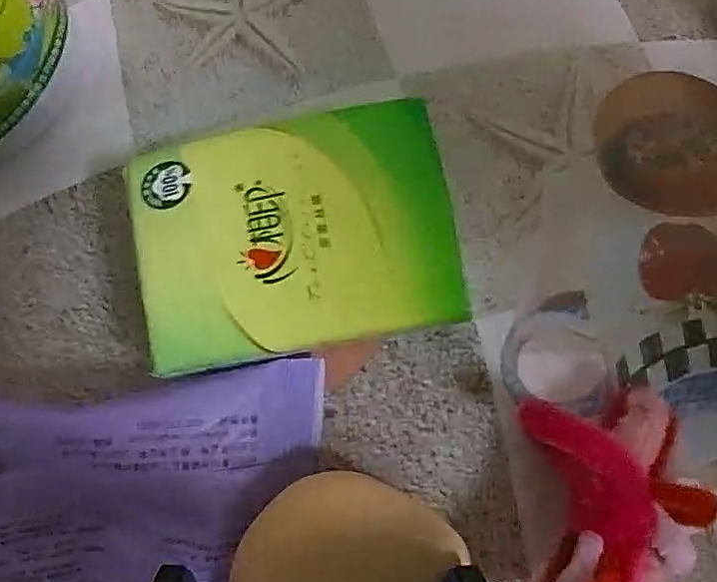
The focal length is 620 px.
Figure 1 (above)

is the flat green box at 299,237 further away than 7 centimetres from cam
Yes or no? Yes
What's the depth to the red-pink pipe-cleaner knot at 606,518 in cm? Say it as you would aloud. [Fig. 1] Ten centimetres
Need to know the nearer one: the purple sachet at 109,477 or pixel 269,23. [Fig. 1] The purple sachet at 109,477
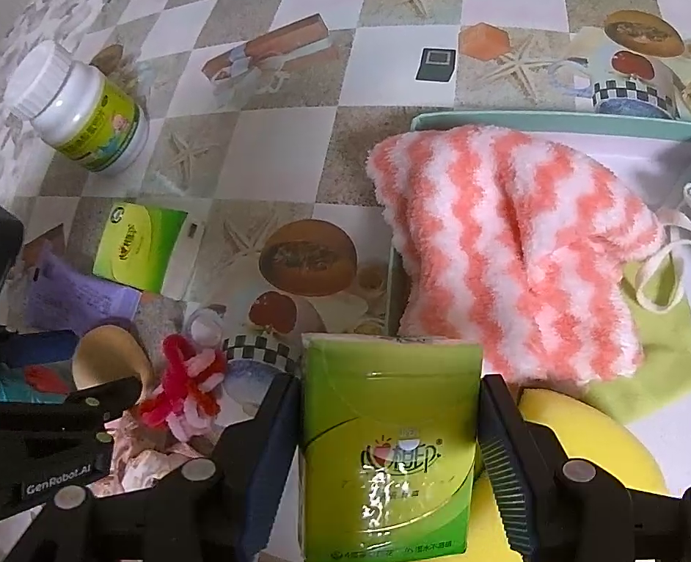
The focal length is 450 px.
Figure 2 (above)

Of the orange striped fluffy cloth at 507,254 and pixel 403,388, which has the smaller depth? Pixel 403,388
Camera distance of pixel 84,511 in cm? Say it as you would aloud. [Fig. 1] Twelve centimetres
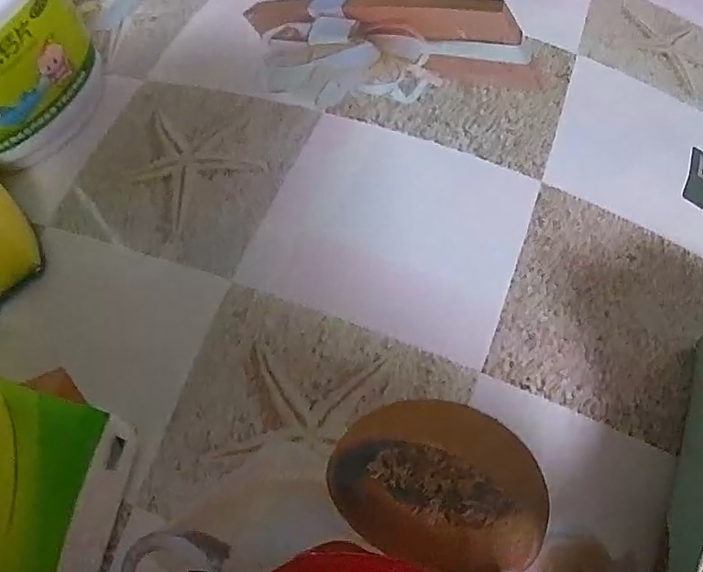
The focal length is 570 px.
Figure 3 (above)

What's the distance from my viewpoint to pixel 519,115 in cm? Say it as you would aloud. Seventeen centimetres
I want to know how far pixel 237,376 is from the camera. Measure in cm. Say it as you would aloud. Thirteen centimetres
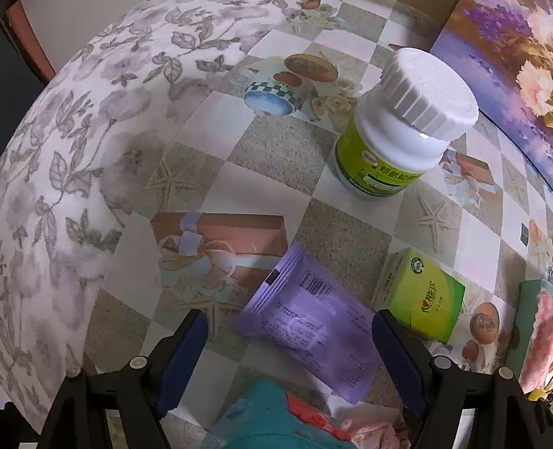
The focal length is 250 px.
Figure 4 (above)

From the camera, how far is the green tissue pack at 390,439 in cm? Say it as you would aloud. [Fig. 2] Eleven centimetres
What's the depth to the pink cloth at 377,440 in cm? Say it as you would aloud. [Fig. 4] Eleven centimetres
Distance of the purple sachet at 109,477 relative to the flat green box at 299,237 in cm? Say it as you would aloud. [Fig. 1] Six centimetres
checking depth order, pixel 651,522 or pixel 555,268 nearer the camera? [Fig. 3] Pixel 651,522
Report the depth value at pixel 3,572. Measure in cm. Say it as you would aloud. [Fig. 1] Eleven centimetres
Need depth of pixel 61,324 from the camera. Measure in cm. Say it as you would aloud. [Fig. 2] Twenty-six centimetres
